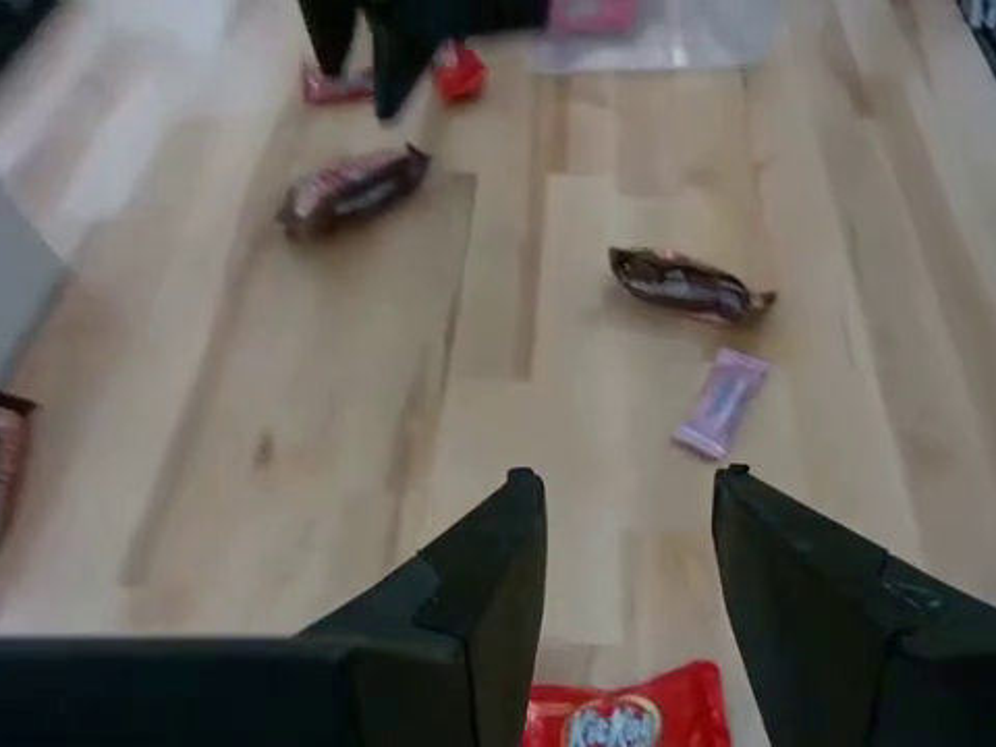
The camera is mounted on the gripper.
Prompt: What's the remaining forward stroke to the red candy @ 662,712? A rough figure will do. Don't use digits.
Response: four inches

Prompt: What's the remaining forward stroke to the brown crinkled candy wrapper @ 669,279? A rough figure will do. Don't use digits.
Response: ten inches

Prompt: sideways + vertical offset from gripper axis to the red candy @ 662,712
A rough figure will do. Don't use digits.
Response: one inch to the right, six inches down

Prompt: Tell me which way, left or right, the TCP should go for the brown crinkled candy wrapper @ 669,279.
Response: right

